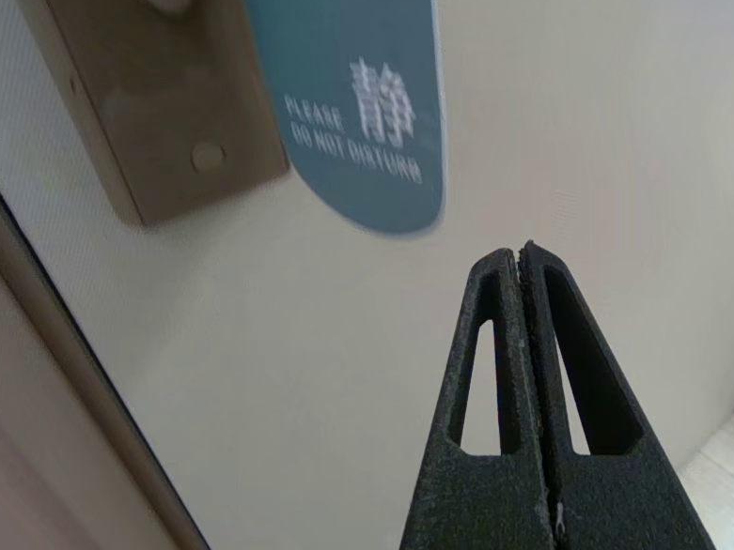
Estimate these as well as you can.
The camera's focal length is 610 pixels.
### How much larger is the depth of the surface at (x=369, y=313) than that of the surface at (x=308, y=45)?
about 200 mm

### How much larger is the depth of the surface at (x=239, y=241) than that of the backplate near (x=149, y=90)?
about 117 mm

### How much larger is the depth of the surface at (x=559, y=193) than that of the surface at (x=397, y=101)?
about 276 mm

